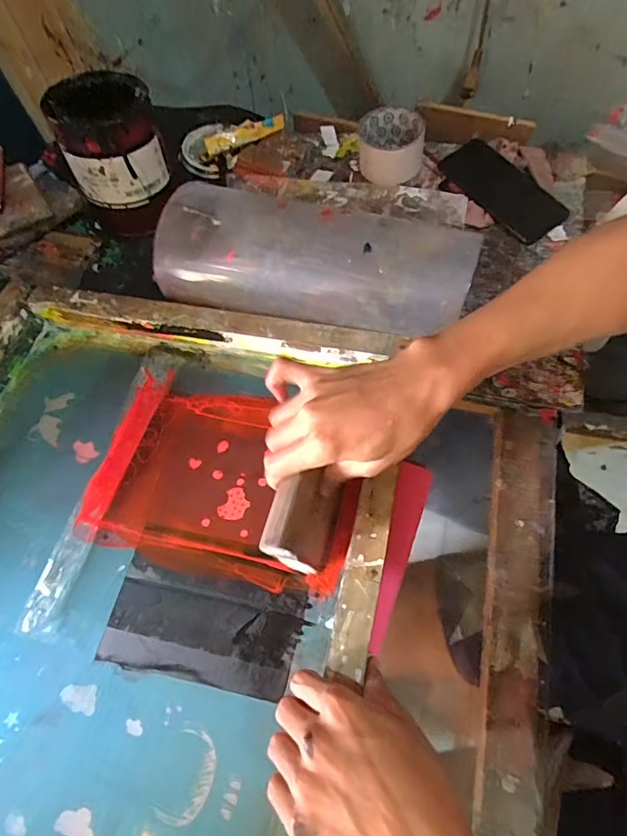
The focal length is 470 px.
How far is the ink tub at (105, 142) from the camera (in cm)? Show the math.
Edges: (85, 72), (139, 235)
Physical span ~ 20.3 cm
Span in pixels = sqrt((139 - 85)**2 + (235 - 72)**2) = 172 px
Depth = focal length * physical span / span in pixels = 470 * 20.3 / 172 = 55.5 cm
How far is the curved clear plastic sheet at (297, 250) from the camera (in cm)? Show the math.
Edges: (153, 237), (468, 293)
Physical span ~ 31.7 cm
Span in pixels = sqrt((468 - 153)**2 + (293 - 237)**2) = 320 px
Depth = focal length * physical span / span in pixels = 470 * 31.7 / 320 = 46.6 cm
